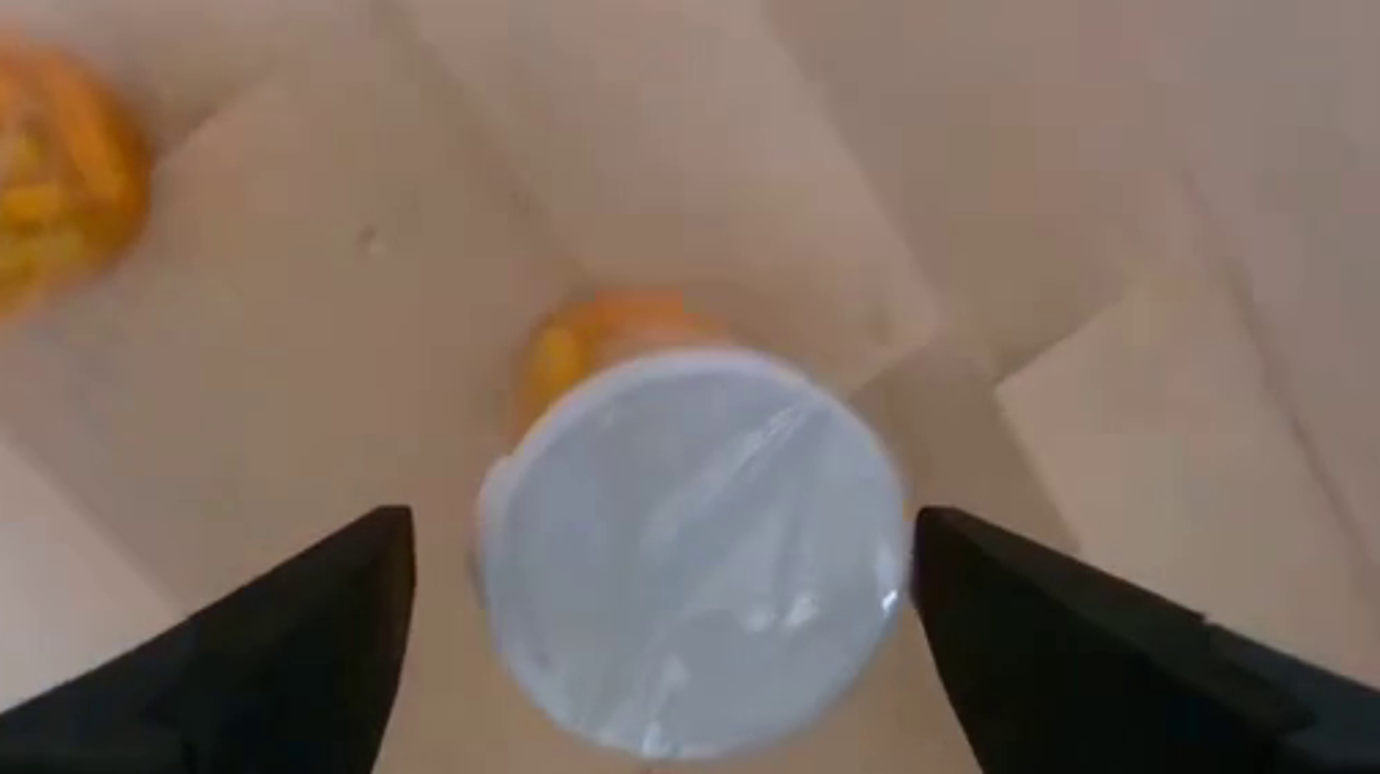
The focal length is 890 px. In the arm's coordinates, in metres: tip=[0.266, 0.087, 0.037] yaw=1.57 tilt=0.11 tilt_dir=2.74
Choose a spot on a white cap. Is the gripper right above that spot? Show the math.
White cap: pixel (690, 500)
Where the gripper would land: (679, 555)
Offset right in the picture ≈ 0.000 m
Offset up in the picture ≈ 0.010 m
Picture right, in the arm's axes = (cos(yaw), sin(yaw)) = (cos(1.57), sin(1.57)) = (0.001, 1.000)
Picture up, in the arm's axes = (-sin(yaw), cos(yaw)) = (-1.000, 0.001)
Move = offset right × picture right + offset up × picture up = 0.000 × (0.001, 1.000) + 0.010 × (-1.000, 0.001) = (-0.010, 0.000) m
Goal = tip + move = (0.266, 0.087) + (-0.010, 0.000) = (0.256, 0.087) m
Length of the move = √((-0.010)² + 0.000²) = 0.010 m
Lined up (within 0.02 m)? 0.010 < 0.02, so yes
